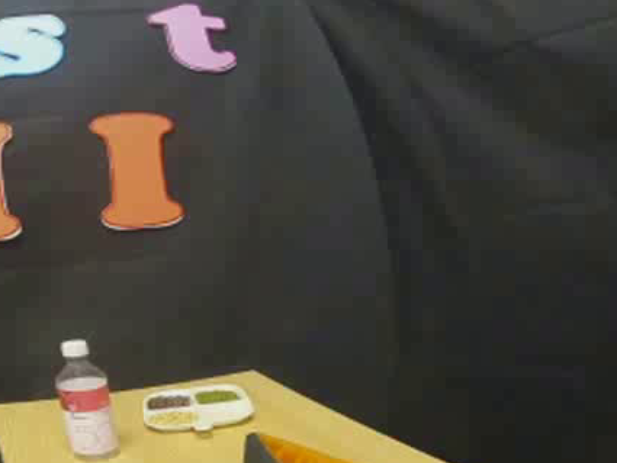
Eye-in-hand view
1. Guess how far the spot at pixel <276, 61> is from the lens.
104.5 centimeters
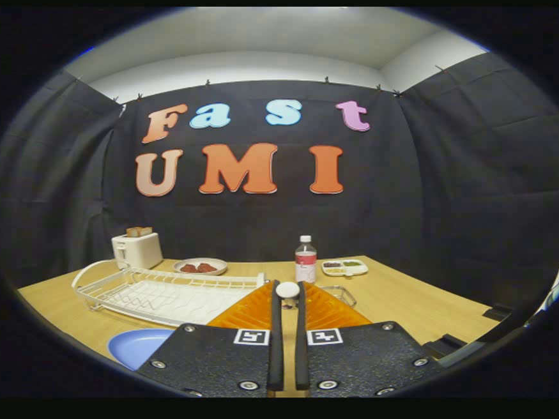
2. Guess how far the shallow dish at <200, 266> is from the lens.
76.0 centimeters
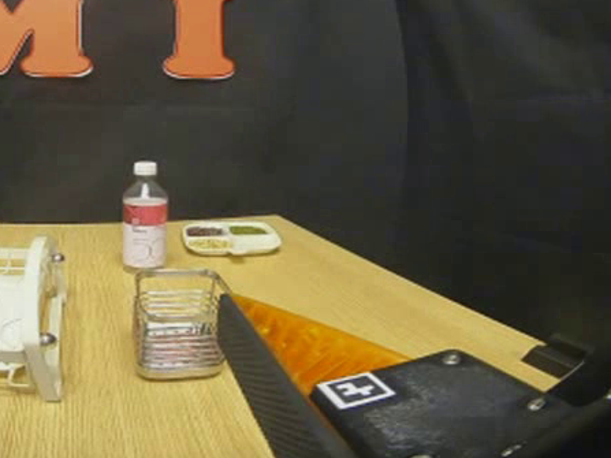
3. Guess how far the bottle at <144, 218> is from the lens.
54.8 centimeters
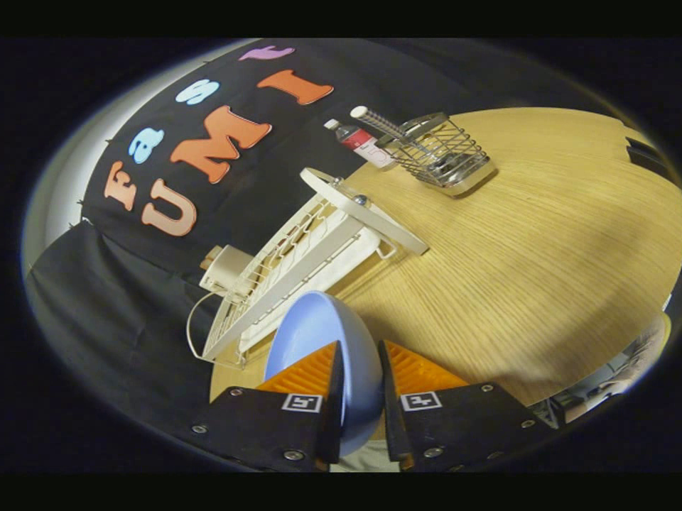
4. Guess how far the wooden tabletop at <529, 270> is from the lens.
11.4 centimeters
